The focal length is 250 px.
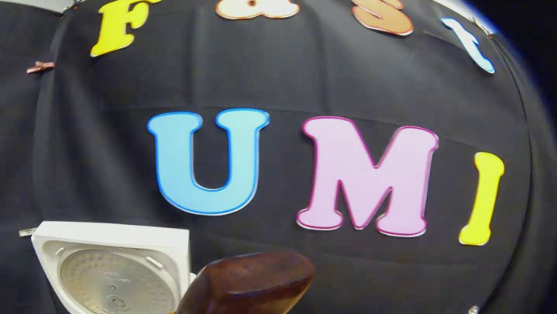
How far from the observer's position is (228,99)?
2.010 ft

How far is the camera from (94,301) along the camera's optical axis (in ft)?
0.801

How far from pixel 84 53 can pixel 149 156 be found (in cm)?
52.3

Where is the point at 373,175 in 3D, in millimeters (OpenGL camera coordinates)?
(247, -40, -602)

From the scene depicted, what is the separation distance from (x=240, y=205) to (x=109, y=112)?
0.512 meters

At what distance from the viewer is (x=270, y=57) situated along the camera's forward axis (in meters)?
0.617

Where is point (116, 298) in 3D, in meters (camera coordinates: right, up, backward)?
(-0.230, -0.240, -0.254)

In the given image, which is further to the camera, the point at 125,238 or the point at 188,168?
the point at 188,168

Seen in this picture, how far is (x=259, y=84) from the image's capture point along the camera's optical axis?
616 mm

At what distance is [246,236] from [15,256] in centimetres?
95.9

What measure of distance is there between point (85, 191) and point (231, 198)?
474 mm

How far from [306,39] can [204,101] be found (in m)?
0.350

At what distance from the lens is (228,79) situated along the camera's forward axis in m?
0.612

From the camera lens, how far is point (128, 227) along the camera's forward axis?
266 mm

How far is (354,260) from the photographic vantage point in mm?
599

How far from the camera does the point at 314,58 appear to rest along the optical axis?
61.8 cm

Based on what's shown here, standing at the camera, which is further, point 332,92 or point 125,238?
point 332,92

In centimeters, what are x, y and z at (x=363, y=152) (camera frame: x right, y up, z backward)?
(21.8, 2.1, -60.4)

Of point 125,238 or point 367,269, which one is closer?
point 125,238

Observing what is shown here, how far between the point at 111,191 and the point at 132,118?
0.854 feet

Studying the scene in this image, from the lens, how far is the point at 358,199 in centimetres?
60.3
